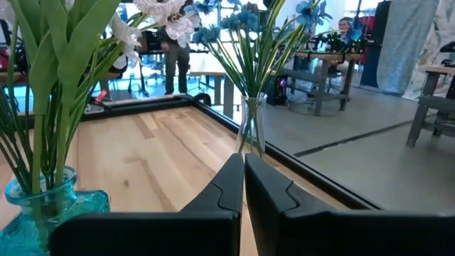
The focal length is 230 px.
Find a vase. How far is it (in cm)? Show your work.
Pixel: (250, 141)
Edges: (240, 124), (263, 125)
Span in pixels = √((263 - 240)² + (125 - 124)²) = 23 px
Actual span ≈ 4.1 cm
Distance = focal length × actual span / span in pixels = 230 × 4.1 / 23 = 41.0 cm
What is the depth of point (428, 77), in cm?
217.3
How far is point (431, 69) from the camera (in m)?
2.075
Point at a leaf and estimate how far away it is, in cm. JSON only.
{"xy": [43, 78], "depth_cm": 16.2}
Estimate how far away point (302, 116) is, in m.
3.261
